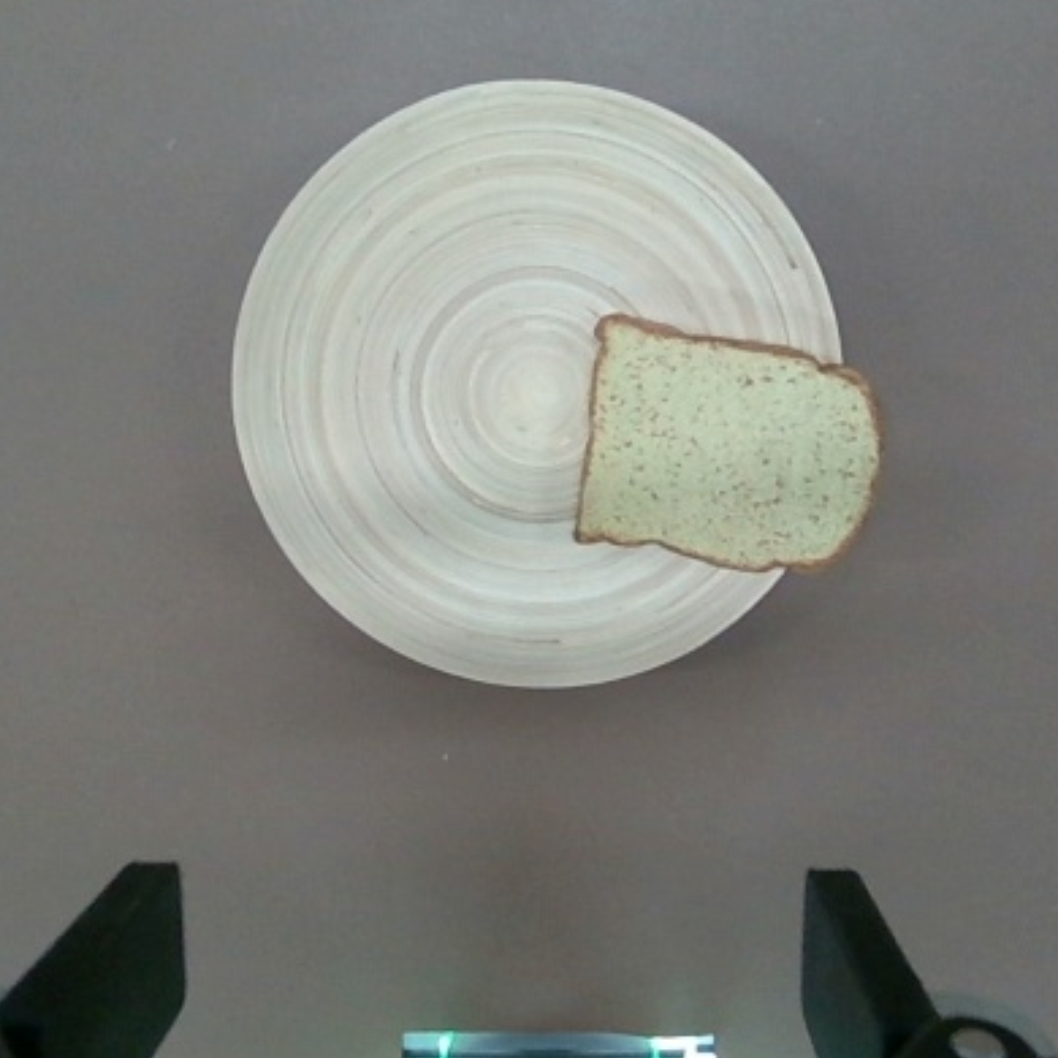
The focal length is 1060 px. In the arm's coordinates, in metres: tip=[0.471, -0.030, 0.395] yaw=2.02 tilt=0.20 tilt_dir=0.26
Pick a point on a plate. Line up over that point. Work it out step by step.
Plate: pixel (432, 288)
Going straight down, the gripper lands at: (572, 401)
Error right in the picture ≈ -0.068 m
Error up in the picture ≈ 0.058 m
Picture right, in the arm's axes = (cos(yaw), sin(yaw)) = (cos(2.02), sin(2.02)) = (-0.434, 0.901)
Picture up, in the arm's axes = (-sin(yaw), cos(yaw)) = (-0.901, -0.434)
Move = error right × picture right + error up × picture up = -0.068 × (-0.434, 0.901) + 0.058 × (-0.901, -0.434) = (-0.023, -0.086) m
New position = tip + move = (0.471, -0.030) + (-0.023, -0.086) = (0.448, -0.116) m
Length of the move = √((-0.023)² + (-0.086)²) = 0.089 m
Lined up already (within 0.02 m)? 0.089 ≥ 0.02, so no
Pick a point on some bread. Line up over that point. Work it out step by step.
Bread: pixel (733, 451)
Going straight down, the gripper lands at: (572, 401)
Error right in the picture ≈ 0.078 m
Error up in the picture ≈ -0.018 m
Picture right, in the arm's axes = (cos(yaw), sin(yaw)) = (cos(2.02), sin(2.02)) = (-0.434, 0.901)
Picture up, in the arm's axes = (-sin(yaw), cos(yaw)) = (-0.901, -0.434)
Move = error right × picture right + error up × picture up = 0.078 × (-0.434, 0.901) + (-0.018) × (-0.901, -0.434) = (-0.018, 0.078) m
New position = tip + move = (0.471, -0.030) + (-0.018, 0.078) = (0.453, 0.048) m
Length of the move = √((-0.018)² + 0.078²) = 0.080 m
Lined up already (within 0.02 m)? 0.080 ≥ 0.02, so no
